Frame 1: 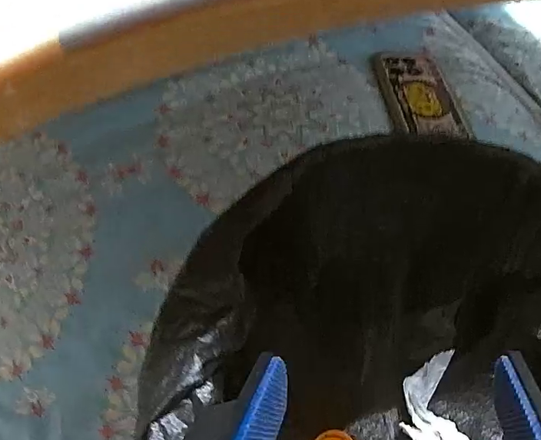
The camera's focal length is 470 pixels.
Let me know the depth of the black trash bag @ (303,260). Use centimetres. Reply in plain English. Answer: Depth: 22.0 centimeters.
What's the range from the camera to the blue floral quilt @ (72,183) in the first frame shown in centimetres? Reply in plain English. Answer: It's 40.2 centimeters away.
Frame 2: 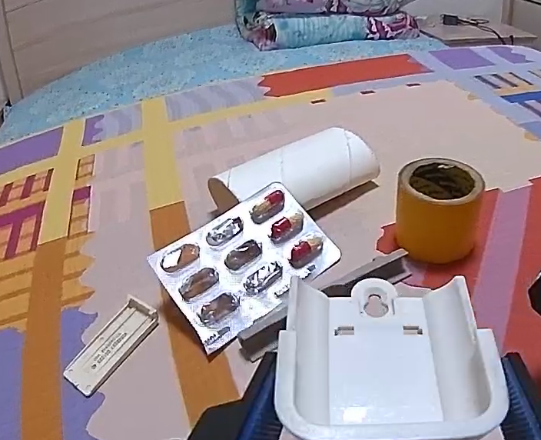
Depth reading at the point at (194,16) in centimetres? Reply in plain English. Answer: Close to 187.1 centimeters.
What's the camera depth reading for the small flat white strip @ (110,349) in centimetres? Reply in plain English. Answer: Looks like 22.8 centimeters.
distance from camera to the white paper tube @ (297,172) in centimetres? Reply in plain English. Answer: I'd estimate 28.4 centimeters.
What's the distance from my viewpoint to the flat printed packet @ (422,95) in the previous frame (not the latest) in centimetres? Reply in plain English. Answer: It's 44.8 centimeters away.
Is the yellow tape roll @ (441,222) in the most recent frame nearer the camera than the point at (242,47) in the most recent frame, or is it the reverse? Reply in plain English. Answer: The yellow tape roll @ (441,222) in the most recent frame is closest.
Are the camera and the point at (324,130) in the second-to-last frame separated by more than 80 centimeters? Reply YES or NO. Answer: NO
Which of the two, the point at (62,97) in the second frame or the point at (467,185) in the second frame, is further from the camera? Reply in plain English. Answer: The point at (62,97) in the second frame is the more distant one.
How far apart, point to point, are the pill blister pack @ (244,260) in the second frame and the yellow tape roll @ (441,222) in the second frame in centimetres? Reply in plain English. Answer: I'd say 10.5 centimeters.
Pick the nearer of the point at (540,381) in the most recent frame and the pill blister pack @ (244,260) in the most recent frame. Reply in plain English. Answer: The point at (540,381) in the most recent frame, by the look of it.
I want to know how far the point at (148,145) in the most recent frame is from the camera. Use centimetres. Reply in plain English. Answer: I'd say 40.3 centimeters.
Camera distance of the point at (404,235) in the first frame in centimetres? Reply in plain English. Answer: 23.6 centimeters or so.
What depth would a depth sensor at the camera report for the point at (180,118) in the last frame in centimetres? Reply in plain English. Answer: 44.2 centimeters from the camera.
